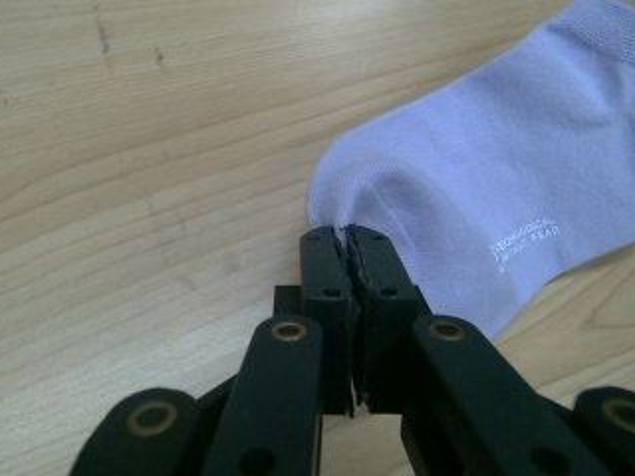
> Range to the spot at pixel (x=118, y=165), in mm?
161
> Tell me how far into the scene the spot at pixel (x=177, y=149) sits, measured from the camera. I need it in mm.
167
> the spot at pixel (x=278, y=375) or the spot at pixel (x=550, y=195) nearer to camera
spot at pixel (x=278, y=375)
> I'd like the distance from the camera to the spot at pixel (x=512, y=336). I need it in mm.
158
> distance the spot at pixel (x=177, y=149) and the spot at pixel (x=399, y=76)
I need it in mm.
106
